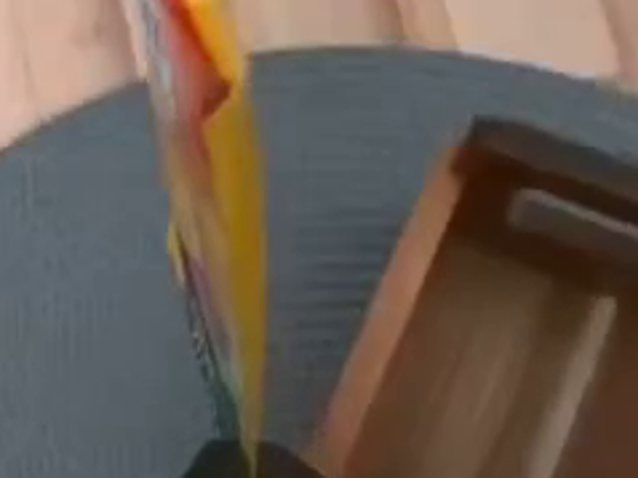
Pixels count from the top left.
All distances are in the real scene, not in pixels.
Q: Please determine how far apart the spot at pixel (580, 457) and the spot at pixel (471, 247) are.
A: It comes to 2.3 inches.
Q: Please give distance of the spot at pixel (134, 236) from the spot at pixel (233, 156).
A: 5.8 inches or so.
Q: Does the spot at pixel (233, 156) appear closer to the camera than the spot at pixel (580, 457) in this picture? Yes or no?
A: yes
Q: Report the depth value at the spot at pixel (57, 54).
A: I'd estimate 10.4 inches.
